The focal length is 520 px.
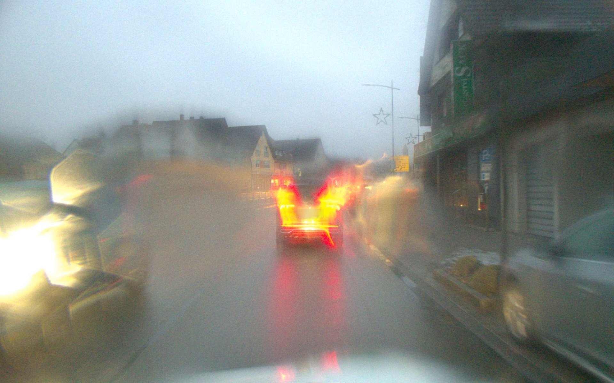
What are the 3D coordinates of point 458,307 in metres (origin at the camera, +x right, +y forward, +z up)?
(1.90, 6.70, -1.48)

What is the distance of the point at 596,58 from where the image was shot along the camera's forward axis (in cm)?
811

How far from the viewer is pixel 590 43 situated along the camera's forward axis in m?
7.04

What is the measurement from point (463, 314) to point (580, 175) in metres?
7.28

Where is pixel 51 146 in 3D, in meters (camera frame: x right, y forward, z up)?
(-15.10, 29.94, 2.33)

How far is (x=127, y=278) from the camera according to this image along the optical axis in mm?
6866

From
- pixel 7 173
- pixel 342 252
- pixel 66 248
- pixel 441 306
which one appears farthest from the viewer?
pixel 7 173

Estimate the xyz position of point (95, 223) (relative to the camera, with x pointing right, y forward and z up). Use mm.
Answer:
(-2501, 5952, -391)

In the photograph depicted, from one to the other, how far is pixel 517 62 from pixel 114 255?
6.15 meters

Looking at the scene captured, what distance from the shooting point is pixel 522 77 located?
28.4 feet

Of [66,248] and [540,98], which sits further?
[540,98]

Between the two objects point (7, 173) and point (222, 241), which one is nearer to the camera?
point (222, 241)

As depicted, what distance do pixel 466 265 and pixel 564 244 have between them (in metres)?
3.86

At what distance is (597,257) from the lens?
4.14 m

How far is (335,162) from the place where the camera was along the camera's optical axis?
42.4ft

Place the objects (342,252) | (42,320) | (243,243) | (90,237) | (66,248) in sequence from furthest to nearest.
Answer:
1. (243,243)
2. (342,252)
3. (90,237)
4. (66,248)
5. (42,320)

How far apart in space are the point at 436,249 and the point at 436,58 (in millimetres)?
6099

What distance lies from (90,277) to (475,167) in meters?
13.3

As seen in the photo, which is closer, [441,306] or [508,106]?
[441,306]

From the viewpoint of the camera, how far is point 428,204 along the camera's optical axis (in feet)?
90.1

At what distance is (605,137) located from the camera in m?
11.9

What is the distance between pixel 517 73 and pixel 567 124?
231 inches

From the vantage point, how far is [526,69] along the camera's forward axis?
24.7ft
